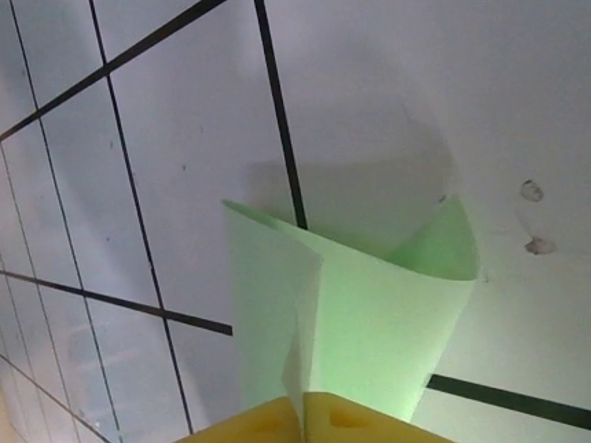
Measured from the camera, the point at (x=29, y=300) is 16.1 inches away.
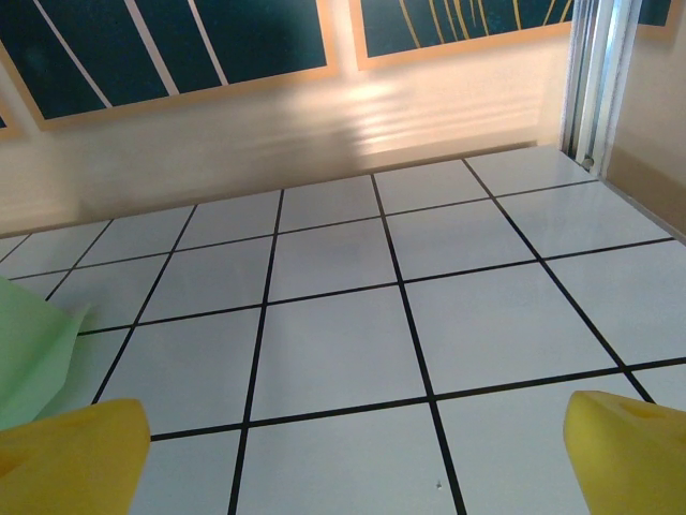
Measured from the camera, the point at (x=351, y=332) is 10.7 inches away.
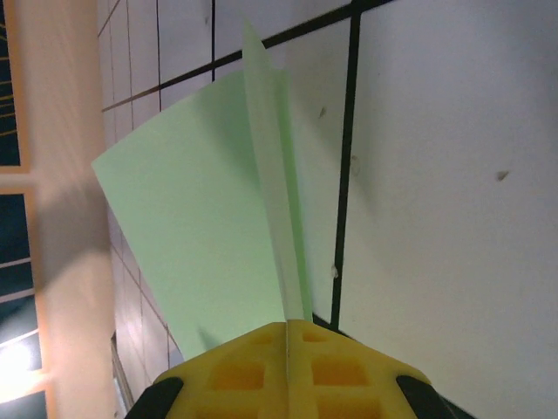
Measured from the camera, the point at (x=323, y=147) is 4.4 inches away.
